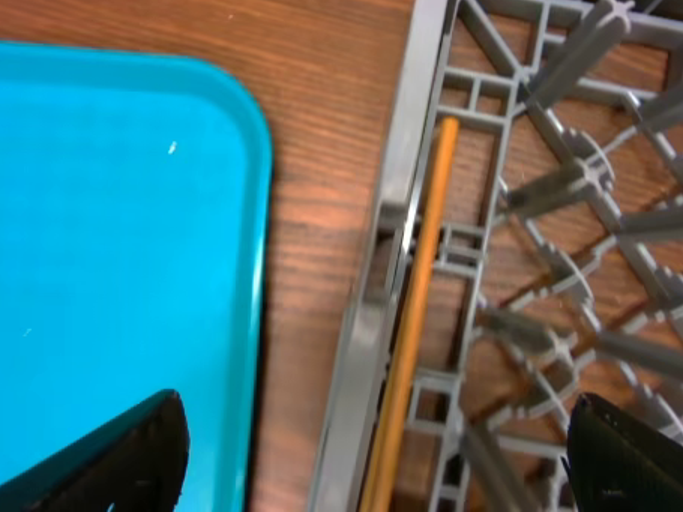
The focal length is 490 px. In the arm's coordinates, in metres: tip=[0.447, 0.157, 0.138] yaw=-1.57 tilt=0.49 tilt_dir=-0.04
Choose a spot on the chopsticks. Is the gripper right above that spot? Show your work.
Chopsticks: pixel (421, 274)
Going straight down, the gripper lands at: (372, 374)
Offset right in the image ≈ 0.020 m
Offset up in the image ≈ 0.028 m
Image right, in the arm's axes = (cos(yaw), sin(yaw)) = (cos(-1.57), sin(-1.57)) = (0.001, -1.000)
Image up, in the arm's axes = (-sin(yaw), cos(yaw)) = (1.000, 0.001)
Move = offset right × image right + offset up × image up = 0.020 × (0.001, -1.000) + 0.028 × (1.000, 0.001) = (0.028, -0.020) m
New position = tip + move = (0.447, 0.157) + (0.028, -0.020) = (0.475, 0.137) m
Length of the move = √(0.028² + (-0.020)²) = 0.034 m
Lined up (within 0.02 m)? 0.034 ≥ 0.02, so no
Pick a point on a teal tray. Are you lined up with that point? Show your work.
Teal tray: pixel (51, 242)
Going straight down, the gripper lands at: (372, 374)
Offset right in the image ≈ -0.158 m
Offset up in the image ≈ 0.042 m
Image right, in the arm's axes = (cos(yaw), sin(yaw)) = (cos(-1.57), sin(-1.57)) = (0.001, -1.000)
Image up, in the arm's axes = (-sin(yaw), cos(yaw)) = (1.000, 0.001)
Move = offset right × image right + offset up × image up = -0.158 × (0.001, -1.000) + 0.042 × (1.000, 0.001) = (0.042, 0.158) m
New position = tip + move = (0.447, 0.157) + (0.042, 0.158) = (0.489, 0.315) m
Length of the move = √(0.042² + 0.158²) = 0.163 m
Lined up (within 0.02 m)? 0.163 ≥ 0.02, so no
